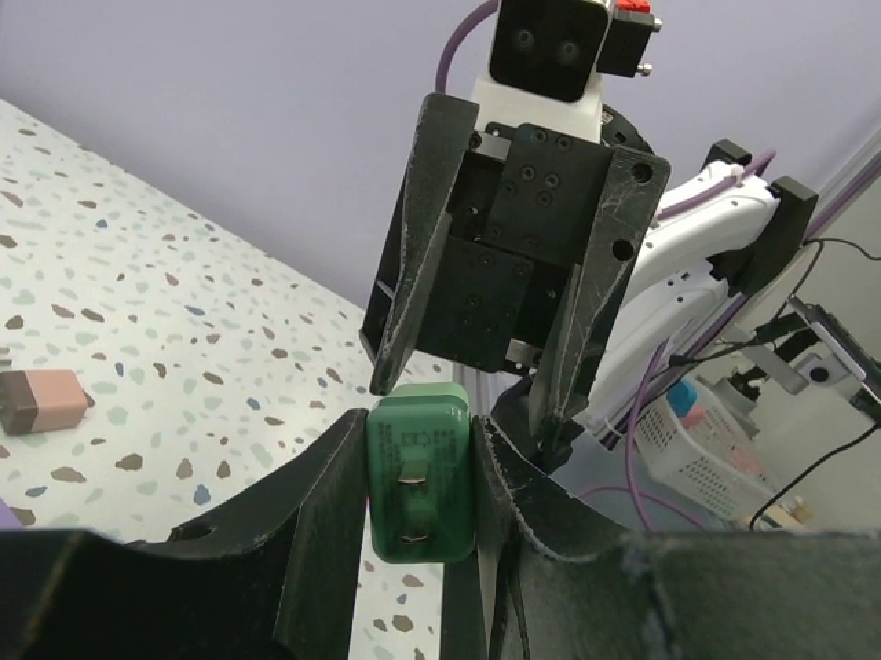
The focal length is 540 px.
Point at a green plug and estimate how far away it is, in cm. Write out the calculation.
Position in the image: (420, 425)
Endpoints: (416, 385), (423, 561)
Size in the image = sqrt((423 - 416)^2 + (561 - 385)^2) = 176 px
True size ≈ 4.5 cm
Depth = focal length * true size / size in the image = 540 * 4.5 / 176 = 13.8 cm
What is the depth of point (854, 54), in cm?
65.3
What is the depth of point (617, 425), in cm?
87.4
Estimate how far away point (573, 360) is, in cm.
16.0
